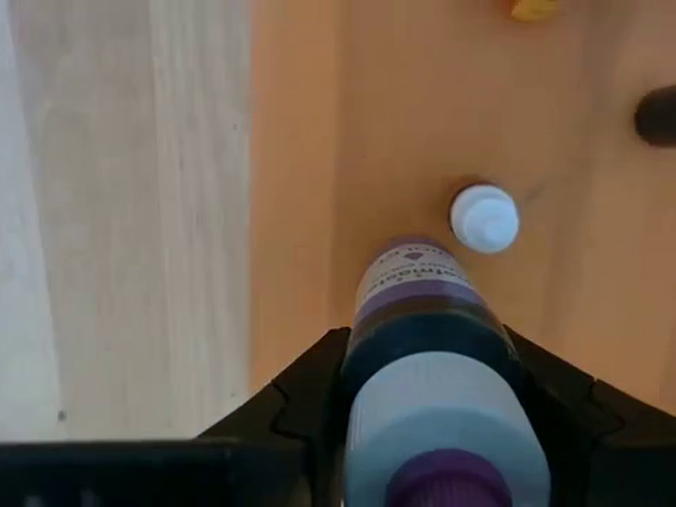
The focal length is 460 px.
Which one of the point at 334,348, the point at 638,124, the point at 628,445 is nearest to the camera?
the point at 628,445

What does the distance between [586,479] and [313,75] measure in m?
0.132

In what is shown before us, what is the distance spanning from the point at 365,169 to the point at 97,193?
0.316ft

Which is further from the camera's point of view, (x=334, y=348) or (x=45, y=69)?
(x=45, y=69)

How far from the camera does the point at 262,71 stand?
0.492 ft

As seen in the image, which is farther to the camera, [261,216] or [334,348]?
[261,216]

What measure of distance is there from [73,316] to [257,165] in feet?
0.315

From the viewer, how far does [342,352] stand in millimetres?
89

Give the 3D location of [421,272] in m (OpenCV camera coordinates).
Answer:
(0.018, 0.004, 0.097)

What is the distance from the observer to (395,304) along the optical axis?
8.2 cm

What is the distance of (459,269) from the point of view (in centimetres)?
11.5

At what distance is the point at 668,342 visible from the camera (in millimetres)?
157

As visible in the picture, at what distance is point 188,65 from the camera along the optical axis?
153 millimetres

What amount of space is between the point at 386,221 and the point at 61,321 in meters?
0.133

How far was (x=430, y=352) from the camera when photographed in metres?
0.070

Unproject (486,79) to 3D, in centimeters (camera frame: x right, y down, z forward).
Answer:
(4.7, -5.5, 14.2)

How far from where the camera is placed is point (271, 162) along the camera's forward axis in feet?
0.517
